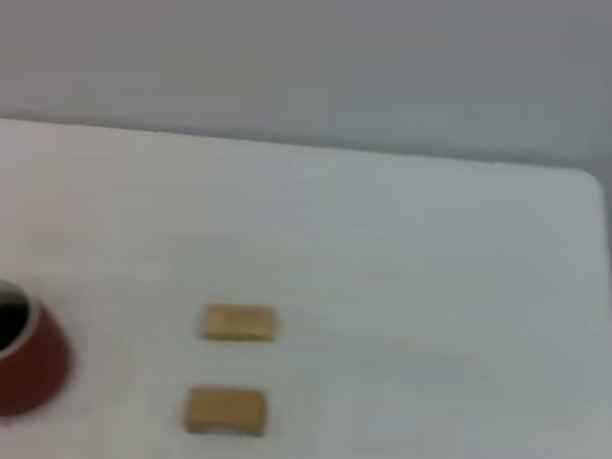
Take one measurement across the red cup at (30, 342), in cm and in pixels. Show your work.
Actual size ≈ 9.4 cm
Opposite edges: (30, 296), (30, 410)
Apparent size = 410 - 296 = 114 px
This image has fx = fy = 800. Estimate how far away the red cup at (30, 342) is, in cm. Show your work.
Depth = focal length * actual size / apparent size = 800 * 9.4 / 114 = 66.0 cm
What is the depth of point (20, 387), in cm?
62.3
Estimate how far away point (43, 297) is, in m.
0.697
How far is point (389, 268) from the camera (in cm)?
75.1
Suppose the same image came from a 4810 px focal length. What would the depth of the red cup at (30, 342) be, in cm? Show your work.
Depth = focal length * actual size / apparent size = 4810 * 9.4 / 114 = 396.6 cm
